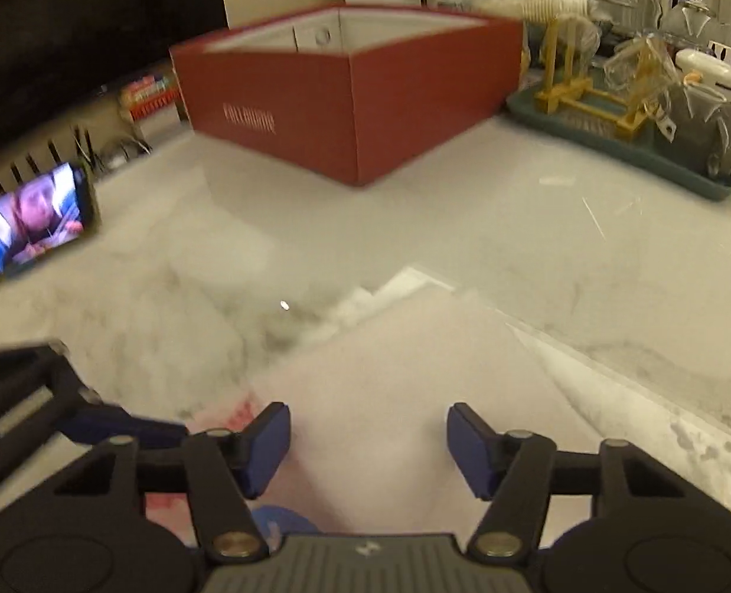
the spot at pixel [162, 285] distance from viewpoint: 10.4 inches
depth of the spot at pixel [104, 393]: 8.1 inches
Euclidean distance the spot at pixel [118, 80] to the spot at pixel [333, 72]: 60.1 inches
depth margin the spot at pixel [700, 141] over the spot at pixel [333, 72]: 1.7 inches
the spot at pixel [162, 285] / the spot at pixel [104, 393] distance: 3.3 inches
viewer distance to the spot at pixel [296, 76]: 11.4 inches
